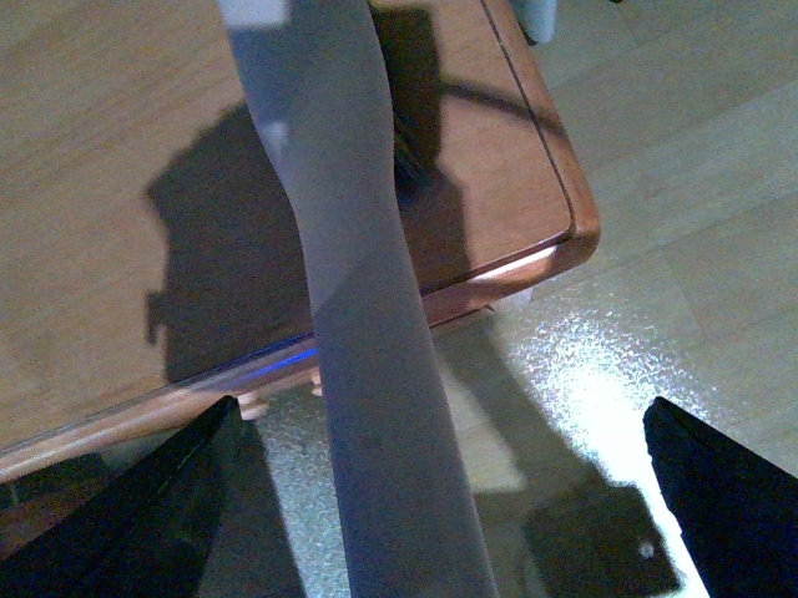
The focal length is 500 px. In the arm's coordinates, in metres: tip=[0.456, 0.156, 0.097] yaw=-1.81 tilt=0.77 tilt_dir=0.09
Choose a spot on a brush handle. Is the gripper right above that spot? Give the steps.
Brush handle: pixel (363, 324)
Spot straight below the gripper: (438, 416)
Offset right in the picture ~ -0.014 m
Offset up in the picture ~ 0.018 m
Picture right, in the arm's axes = (cos(yaw), sin(yaw)) = (cos(-1.81), sin(-1.81)) = (-0.237, -0.972)
Picture up, in the arm's axes = (-sin(yaw), cos(yaw)) = (0.972, -0.237)
Move = offset right * picture right + offset up * picture up = -0.014 * (-0.237, -0.972) + 0.018 * (0.972, -0.237) = (0.021, 0.009) m
New position = tip + move = (0.456, 0.156) + (0.021, 0.009) = (0.477, 0.165) m
Length of the move = sqrt(0.021**2 + 0.009**2) = 0.023 m
Lined up (within 0.02 m)? 0.023 >= 0.02, so no
